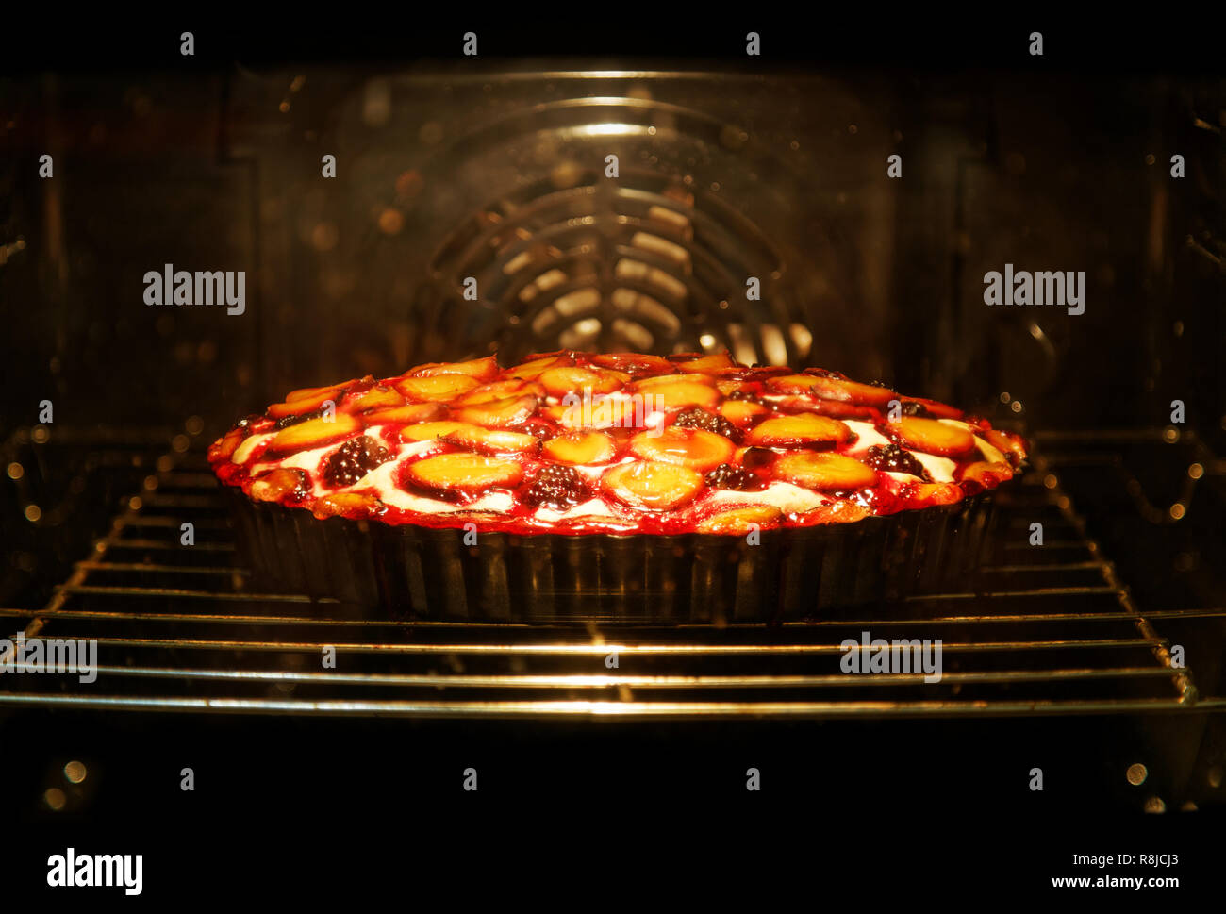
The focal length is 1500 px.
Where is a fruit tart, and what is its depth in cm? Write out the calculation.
Pixel: (613, 492)
Endpoints: (227, 492), (1018, 468)
Size in pixels = sqrt((1018 - 227)^2 + (492 - 468)^2) = 791 px
Physical size: about 27.0 cm
Distance from the camera = focal length * physical size / size in pixels = 1500 * 27.0 / 791 = 51.2 cm
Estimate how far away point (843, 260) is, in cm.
60.5
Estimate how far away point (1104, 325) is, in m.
0.584
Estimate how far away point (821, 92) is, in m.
0.587
